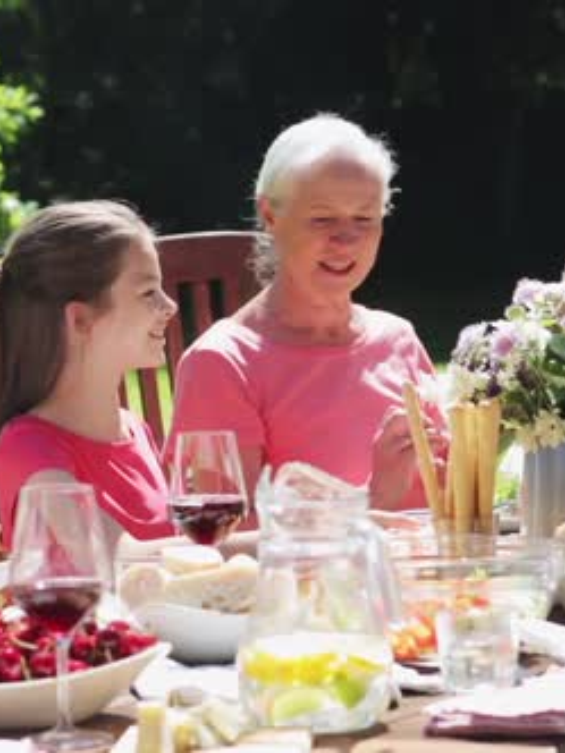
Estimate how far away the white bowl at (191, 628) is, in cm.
299.2
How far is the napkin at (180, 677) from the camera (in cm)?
286.3
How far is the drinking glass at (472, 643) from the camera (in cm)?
282.4
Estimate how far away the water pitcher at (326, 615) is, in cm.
263.9
